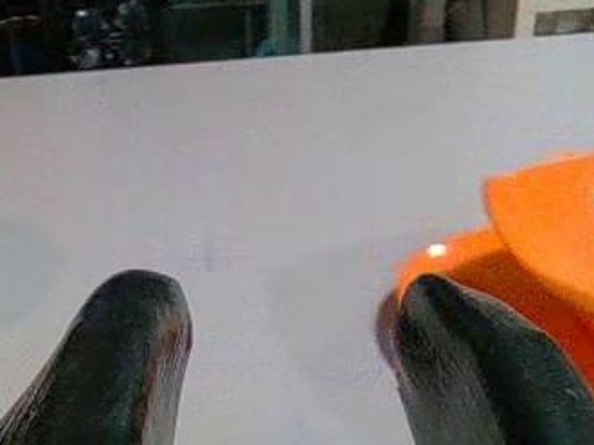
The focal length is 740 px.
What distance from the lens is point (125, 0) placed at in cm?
91.1

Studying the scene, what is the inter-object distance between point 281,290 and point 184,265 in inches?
2.33

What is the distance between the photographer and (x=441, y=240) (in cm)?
41.1

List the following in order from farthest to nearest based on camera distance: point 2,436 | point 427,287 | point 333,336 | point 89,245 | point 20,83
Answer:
point 20,83 > point 89,245 > point 333,336 > point 427,287 > point 2,436

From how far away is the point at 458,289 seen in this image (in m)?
0.09

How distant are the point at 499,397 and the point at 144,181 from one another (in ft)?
1.47

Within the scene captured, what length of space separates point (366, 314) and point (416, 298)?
0.26 m

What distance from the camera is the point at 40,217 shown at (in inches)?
17.73

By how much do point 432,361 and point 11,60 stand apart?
3.202 feet

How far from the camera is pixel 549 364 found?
0.07 metres

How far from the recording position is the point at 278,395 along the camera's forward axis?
0.30 meters

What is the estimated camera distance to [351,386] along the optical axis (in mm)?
306

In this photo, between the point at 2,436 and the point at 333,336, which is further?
the point at 333,336

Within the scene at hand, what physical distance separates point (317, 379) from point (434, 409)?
0.22 metres

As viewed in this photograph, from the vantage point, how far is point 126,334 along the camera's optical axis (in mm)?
76

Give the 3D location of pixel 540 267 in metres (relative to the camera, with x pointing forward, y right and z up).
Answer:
(0.287, 0.092, -0.017)

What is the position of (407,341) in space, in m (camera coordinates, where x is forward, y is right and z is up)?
(0.101, 0.015, -0.016)

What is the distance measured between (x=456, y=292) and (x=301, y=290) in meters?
0.28

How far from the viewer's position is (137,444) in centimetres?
6.4

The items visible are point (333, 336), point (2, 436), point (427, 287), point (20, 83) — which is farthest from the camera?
point (20, 83)

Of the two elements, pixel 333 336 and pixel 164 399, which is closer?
pixel 164 399

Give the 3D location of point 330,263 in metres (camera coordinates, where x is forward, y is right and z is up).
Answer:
(0.394, 0.018, -0.022)

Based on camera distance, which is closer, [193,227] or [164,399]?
[164,399]
